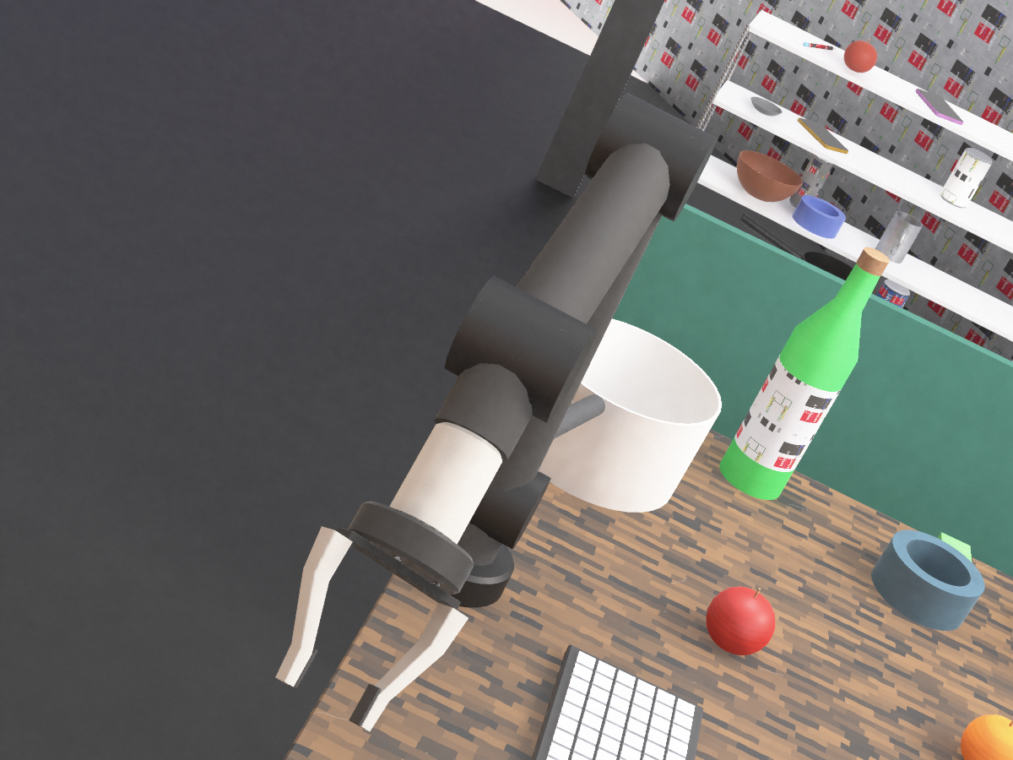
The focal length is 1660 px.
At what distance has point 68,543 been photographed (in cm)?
270.0

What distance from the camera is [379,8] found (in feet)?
18.767

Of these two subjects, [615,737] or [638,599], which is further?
[638,599]

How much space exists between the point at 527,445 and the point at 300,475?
1.790 meters

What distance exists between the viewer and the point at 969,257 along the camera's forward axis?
4915mm

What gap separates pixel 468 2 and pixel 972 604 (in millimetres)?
4787

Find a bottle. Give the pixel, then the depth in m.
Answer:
(801, 388), 1.782 m

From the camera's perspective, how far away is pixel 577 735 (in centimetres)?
134.4

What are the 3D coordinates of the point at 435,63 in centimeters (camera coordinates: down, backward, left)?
(-104.0, -545.4, 23.5)

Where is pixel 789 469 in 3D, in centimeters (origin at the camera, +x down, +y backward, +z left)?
(10.0, -183.9, -31.4)

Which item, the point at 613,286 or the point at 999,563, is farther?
the point at 999,563

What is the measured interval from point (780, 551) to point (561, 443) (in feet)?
0.910

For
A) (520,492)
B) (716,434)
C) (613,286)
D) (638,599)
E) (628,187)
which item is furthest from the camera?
(716,434)

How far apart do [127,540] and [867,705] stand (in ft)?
5.042

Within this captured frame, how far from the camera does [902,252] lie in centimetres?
378.2

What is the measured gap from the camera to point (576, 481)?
66.39 inches

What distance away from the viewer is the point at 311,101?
15.562ft

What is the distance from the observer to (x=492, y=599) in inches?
57.75
